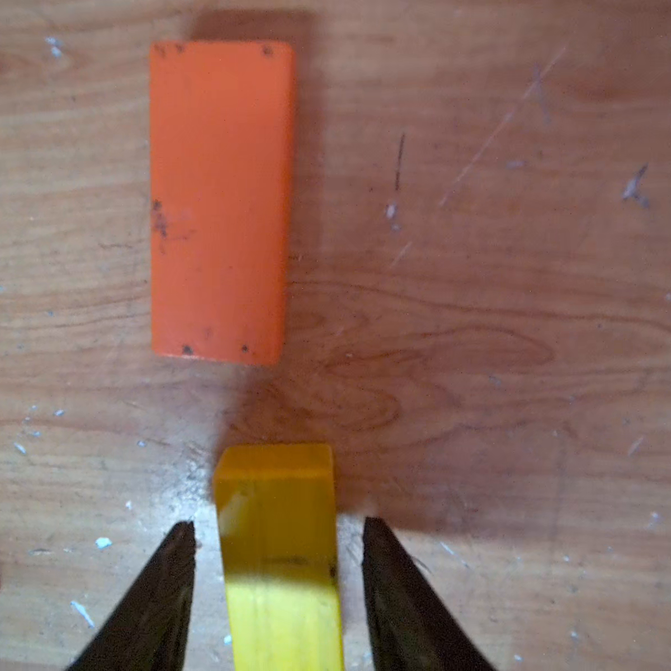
Moving straight along its axis, the tool tip reaches the level of the orange block seen at (222, 87) after 25 mm.
In its own frame, the gripper should go toward the yellow block seen at (275, 499) by 2 mm left and 17 mm up.
Lining the jaws up with the orange block seen at (222, 87) requires a translation of 12 mm left and 94 mm up.
